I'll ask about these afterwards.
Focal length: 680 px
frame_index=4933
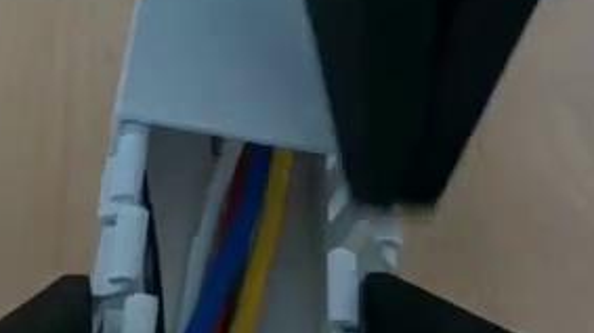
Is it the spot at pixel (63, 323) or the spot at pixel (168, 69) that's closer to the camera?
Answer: the spot at pixel (63, 323)
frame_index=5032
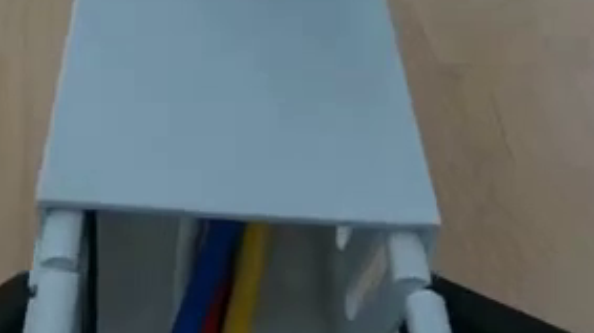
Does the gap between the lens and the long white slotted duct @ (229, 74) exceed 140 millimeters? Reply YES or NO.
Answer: NO
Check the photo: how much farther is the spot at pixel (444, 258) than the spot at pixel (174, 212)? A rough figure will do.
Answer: 58 millimeters
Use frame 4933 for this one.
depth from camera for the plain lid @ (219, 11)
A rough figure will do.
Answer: 125 millimeters
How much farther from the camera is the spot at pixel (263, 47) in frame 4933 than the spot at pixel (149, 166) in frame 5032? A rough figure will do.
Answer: 35 millimeters
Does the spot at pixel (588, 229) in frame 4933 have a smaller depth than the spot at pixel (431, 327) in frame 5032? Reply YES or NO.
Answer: NO
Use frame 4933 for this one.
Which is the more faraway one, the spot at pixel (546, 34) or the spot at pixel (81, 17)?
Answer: the spot at pixel (546, 34)
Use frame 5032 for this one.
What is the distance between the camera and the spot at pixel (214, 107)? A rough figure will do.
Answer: 98 millimeters
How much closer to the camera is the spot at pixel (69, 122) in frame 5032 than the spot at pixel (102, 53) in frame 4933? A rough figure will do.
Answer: 90 millimeters
